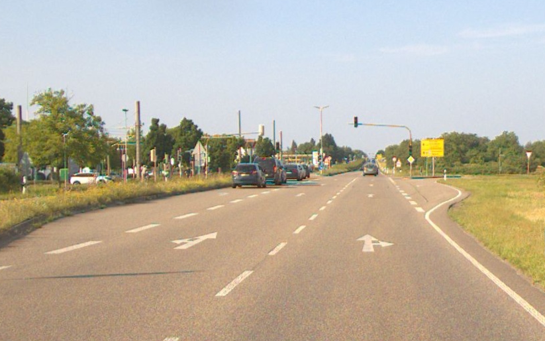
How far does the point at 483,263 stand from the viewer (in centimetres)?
1668

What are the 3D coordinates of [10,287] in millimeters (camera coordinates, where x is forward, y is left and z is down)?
(13207, 3125, 1339)

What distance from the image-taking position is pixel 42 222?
87.6ft

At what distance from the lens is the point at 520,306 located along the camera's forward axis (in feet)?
37.8

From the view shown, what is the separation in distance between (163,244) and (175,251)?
1628mm

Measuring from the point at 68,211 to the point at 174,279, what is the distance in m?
18.2

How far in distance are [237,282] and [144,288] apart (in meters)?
1.25

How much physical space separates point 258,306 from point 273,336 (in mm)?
1899

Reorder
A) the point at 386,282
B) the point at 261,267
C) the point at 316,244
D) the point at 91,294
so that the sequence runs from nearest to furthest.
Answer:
the point at 91,294 < the point at 386,282 < the point at 261,267 < the point at 316,244

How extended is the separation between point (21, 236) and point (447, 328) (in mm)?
13940

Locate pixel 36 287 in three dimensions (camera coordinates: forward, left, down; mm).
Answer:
(13292, 2848, 1347)

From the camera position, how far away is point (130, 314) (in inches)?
426

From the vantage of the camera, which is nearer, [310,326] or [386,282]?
[310,326]

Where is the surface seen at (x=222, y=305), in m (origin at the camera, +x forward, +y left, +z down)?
(11.44, 0.53, 1.36)

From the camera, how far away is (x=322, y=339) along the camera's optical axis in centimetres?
935

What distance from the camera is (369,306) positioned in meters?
11.4

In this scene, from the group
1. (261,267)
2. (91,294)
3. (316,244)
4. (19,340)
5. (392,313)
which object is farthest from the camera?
(316,244)

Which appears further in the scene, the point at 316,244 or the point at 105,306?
the point at 316,244

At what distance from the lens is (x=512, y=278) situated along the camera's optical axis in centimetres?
1443

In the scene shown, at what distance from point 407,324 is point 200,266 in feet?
19.9

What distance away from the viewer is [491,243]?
65.5ft

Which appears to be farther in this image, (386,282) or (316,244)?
(316,244)

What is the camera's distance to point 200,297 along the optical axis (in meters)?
12.3
